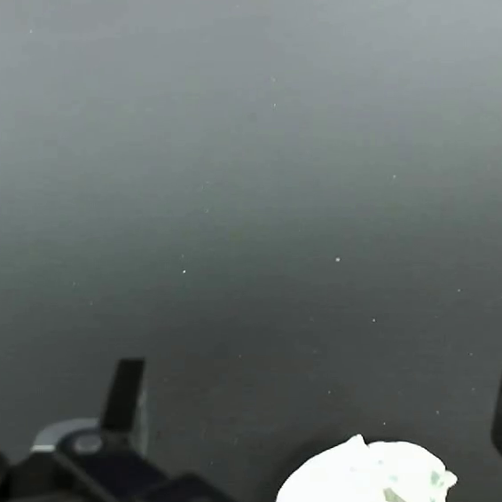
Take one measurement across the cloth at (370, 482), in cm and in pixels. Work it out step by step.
True size ≈ 14.3 cm
Edges: (281, 486), (457, 480)
Apparent size = sqrt((457 - 281)^2 + (486 - 480)^2) = 176 px
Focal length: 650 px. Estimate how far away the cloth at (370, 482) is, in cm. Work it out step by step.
Depth = focal length * true size / apparent size = 650 * 14.3 / 176 = 52.8 cm
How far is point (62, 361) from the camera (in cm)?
54.2
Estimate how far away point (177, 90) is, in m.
0.47
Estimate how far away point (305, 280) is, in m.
0.52
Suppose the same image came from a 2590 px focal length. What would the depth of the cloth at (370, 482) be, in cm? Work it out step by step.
Depth = focal length * true size / apparent size = 2590 * 14.3 / 176 = 210.4 cm
